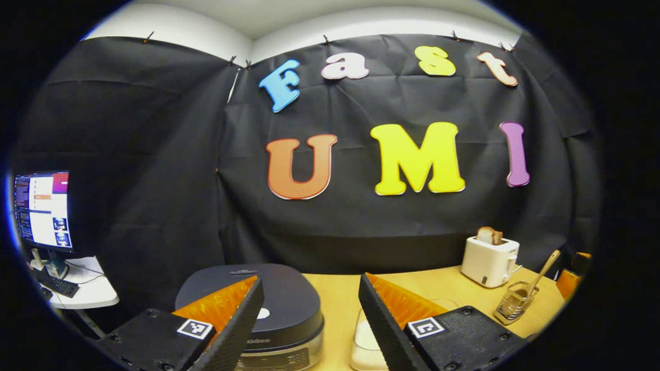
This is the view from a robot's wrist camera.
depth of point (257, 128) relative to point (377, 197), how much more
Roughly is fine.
8 in
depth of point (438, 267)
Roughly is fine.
25 in
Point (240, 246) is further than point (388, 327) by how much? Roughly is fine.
29 in
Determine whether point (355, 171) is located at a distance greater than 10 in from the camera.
yes
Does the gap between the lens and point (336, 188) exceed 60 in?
no
